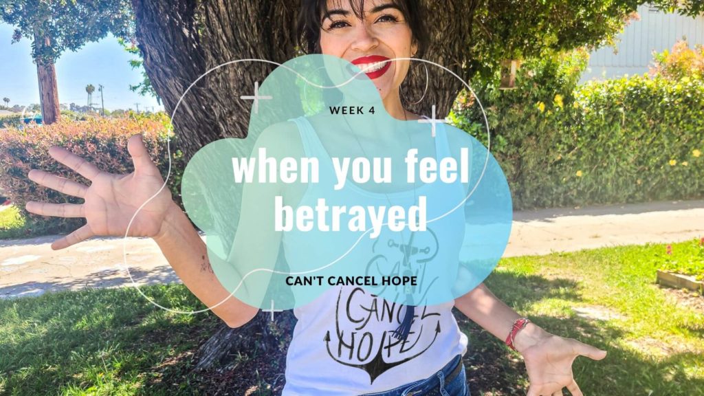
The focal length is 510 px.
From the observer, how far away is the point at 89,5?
3844mm

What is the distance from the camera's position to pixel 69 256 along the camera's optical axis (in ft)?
21.2

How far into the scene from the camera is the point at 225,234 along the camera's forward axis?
9.09 feet

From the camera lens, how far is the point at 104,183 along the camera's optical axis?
1.04 metres

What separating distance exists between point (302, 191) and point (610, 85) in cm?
881

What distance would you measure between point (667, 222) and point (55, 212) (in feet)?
27.4

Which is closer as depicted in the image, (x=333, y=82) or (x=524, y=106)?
(x=333, y=82)

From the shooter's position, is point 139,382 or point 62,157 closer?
point 62,157

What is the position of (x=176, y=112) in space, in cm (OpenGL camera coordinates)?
(-88, 43, -255)

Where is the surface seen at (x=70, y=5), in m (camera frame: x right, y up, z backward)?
(-2.04, 1.40, -3.72)

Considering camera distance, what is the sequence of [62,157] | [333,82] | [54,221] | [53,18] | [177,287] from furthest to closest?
[54,221] → [177,287] → [53,18] → [333,82] → [62,157]

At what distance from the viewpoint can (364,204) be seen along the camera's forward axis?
4.16ft

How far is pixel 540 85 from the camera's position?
7.97 metres

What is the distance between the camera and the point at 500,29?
12.0ft

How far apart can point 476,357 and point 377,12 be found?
266 cm

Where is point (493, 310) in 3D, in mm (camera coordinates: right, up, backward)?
(383, -305, -1389)

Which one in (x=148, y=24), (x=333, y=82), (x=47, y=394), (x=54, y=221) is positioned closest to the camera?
(x=333, y=82)

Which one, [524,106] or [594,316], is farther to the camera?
[524,106]

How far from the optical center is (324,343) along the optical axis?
1213mm

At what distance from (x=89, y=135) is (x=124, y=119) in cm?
108

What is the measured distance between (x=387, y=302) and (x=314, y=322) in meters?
0.18

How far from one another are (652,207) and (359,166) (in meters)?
8.82

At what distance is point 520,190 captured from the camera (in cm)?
830
